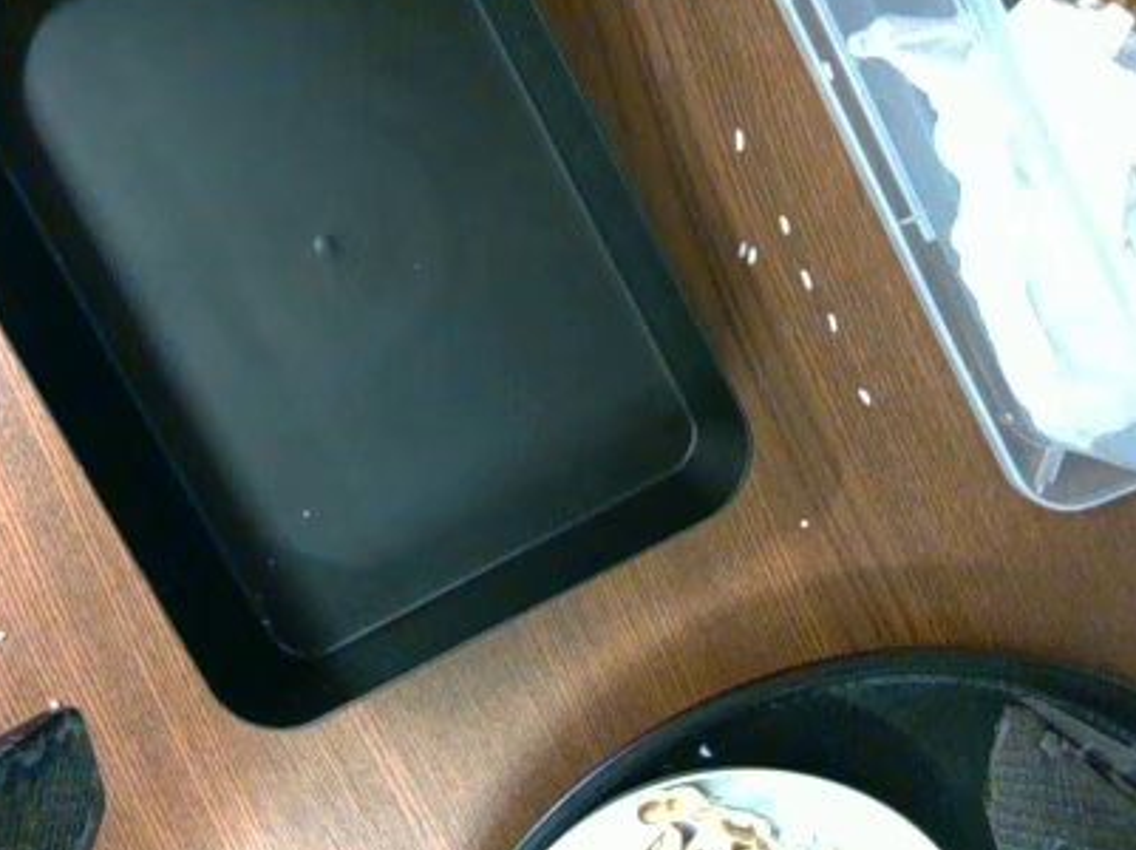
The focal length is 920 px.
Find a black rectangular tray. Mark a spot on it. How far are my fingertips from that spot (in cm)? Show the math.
Where the fingertips would meet: at (542, 758), depth ≈ 9.5 cm
Black rectangular tray: at (245, 128), depth ≈ 30.8 cm
Ahead = object depth - fingertip depth = 30.8 - 9.5 = 21.3 cm
Right of the fingertips ≈ -10.2 cm
Down from the fingertips ≈ -13.6 cm
Straight-line distance = sqrt(ahead^2 + right^2 + down^2) = sqrt(21.3^2 + (-10.2)^2 + (-13.6)^2) = 27.3 cm
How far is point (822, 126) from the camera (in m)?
0.316
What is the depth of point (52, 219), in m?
0.308
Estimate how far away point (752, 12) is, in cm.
31.2
